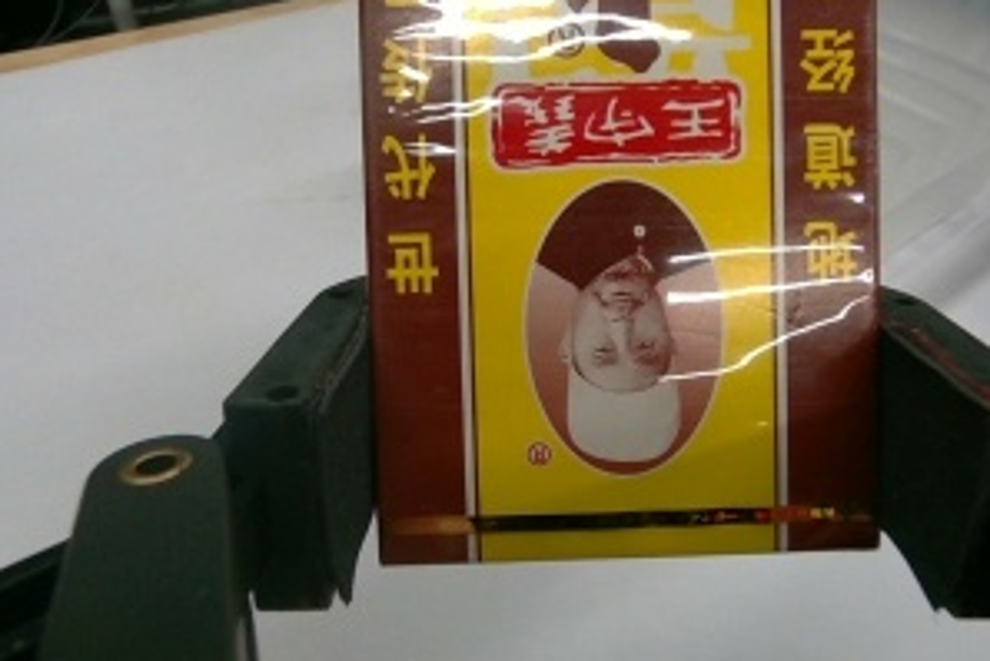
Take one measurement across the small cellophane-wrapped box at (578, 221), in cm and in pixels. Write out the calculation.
True size: about 5.6 cm
Edges: (370, 226), (875, 216)
Size in the image = sqrt((875 - 370)^2 + (226 - 216)^2) = 505 px
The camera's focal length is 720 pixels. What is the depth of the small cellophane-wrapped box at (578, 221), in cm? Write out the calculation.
Distance from the camera = focal length * true size / size in the image = 720 * 5.6 / 505 = 8.0 cm
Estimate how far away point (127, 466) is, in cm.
6.4
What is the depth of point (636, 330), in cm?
8.0
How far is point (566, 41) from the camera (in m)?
0.076
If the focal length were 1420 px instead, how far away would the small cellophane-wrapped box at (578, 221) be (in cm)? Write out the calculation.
Distance from the camera = focal length * true size / size in the image = 1420 * 5.6 / 505 = 15.7 cm
